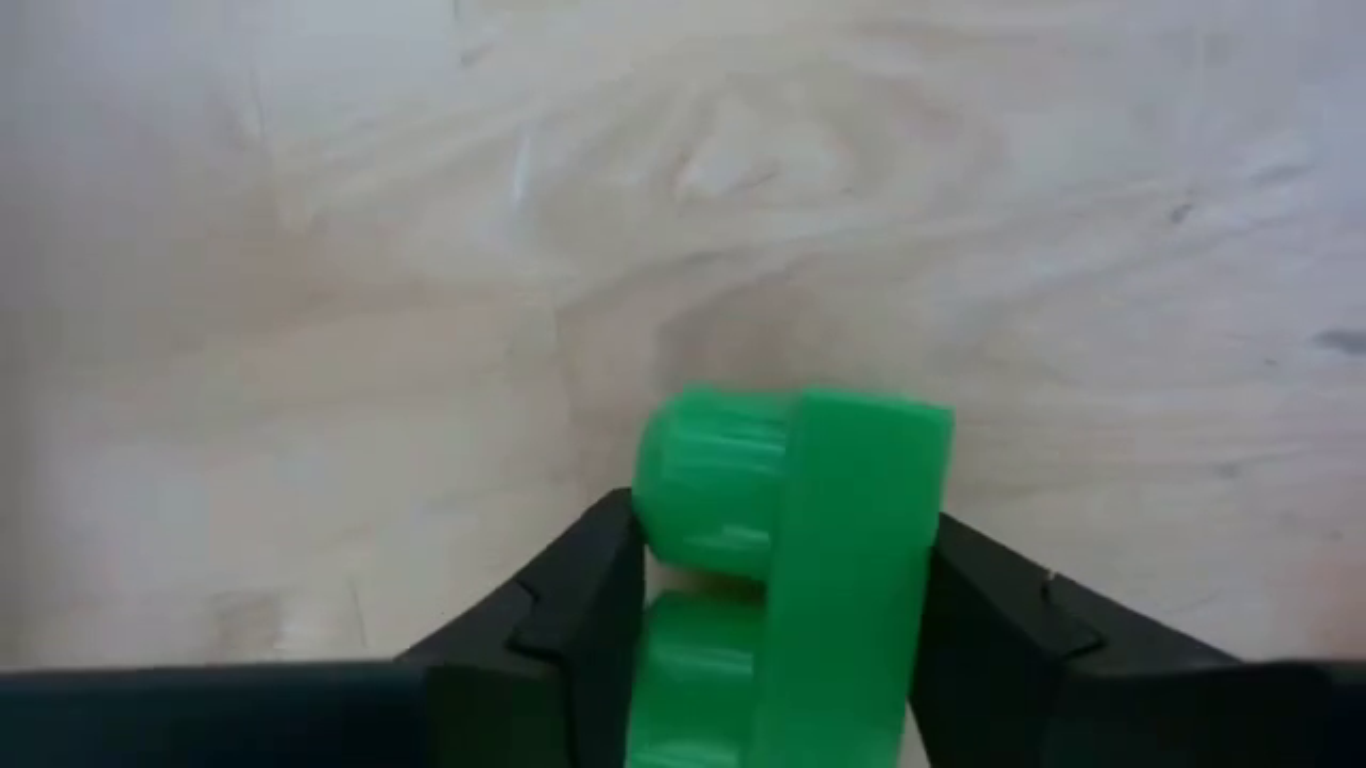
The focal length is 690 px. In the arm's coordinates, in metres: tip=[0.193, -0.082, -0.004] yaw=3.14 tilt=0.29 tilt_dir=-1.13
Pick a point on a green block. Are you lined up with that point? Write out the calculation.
Green block: at (792, 557)
Where the gripper would land: (753, 511)
Gap right in the image ~ 0.006 m
Gap up in the image ~ -0.001 m
Image right, in the arm's axes = (cos(yaw), sin(yaw)) = (cos(3.14), sin(3.14)) = (-1.000, 0.002)
Image up, in the arm's axes = (-sin(yaw), cos(yaw)) = (-0.002, -1.000)
Move = gap right * image right + gap up * image up = 0.006 * (-1.000, 0.002) + (-0.001) * (-0.002, -1.000) = (-0.006, 0.001) m
New position = tip + move = (0.193, -0.082) + (-0.006, 0.001) = (0.187, -0.081) m
Length of the move = sqrt((-0.006)**2 + 0.001**2) = 0.006 m
Lined up (within 0.02 m)? 0.006 < 0.02, so yes
